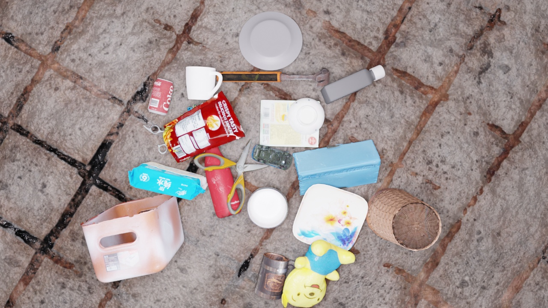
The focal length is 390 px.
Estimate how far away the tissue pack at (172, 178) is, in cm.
108.6
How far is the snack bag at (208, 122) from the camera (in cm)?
106.5
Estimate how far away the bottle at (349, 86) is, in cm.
108.8
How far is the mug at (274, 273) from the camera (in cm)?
112.1
